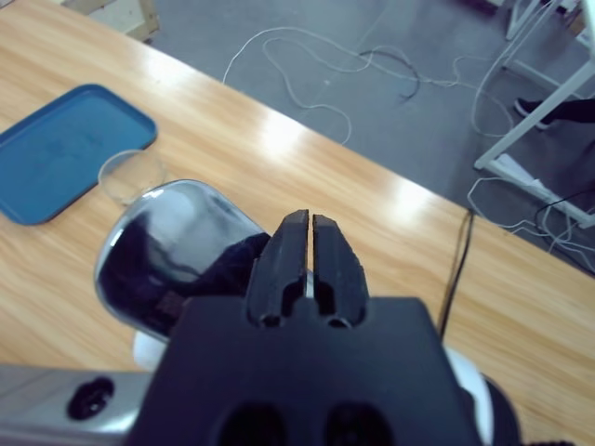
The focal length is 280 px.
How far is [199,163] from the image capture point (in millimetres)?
436

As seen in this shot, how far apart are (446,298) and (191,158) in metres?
0.450

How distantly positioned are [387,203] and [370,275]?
0.443 ft

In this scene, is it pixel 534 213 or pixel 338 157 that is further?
pixel 534 213

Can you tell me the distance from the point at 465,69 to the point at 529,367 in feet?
7.638

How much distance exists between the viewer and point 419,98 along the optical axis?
1784 millimetres

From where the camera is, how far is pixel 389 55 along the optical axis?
1.926 metres

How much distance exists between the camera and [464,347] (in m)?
0.388

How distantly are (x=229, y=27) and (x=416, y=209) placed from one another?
1.940m

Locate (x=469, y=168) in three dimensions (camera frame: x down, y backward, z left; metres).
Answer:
(-0.391, -1.601, -0.958)

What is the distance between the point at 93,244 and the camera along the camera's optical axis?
1.175 ft

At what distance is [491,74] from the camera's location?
2059mm

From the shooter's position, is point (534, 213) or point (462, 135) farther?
point (462, 135)

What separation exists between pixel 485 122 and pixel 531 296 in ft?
5.926

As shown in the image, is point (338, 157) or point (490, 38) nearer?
point (338, 157)

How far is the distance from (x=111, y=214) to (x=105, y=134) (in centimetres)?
14.2

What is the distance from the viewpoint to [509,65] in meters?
2.125

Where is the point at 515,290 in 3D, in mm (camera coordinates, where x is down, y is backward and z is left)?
(88, -442, -339)

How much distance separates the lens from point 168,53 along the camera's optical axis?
1.572m

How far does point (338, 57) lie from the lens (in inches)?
71.56

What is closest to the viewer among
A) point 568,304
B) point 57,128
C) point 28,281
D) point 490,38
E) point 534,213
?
point 28,281

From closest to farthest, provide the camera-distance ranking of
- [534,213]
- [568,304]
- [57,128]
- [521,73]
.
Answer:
[57,128]
[568,304]
[534,213]
[521,73]

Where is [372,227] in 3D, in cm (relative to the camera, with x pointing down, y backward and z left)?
(-1.4, -44.4, -10.8)
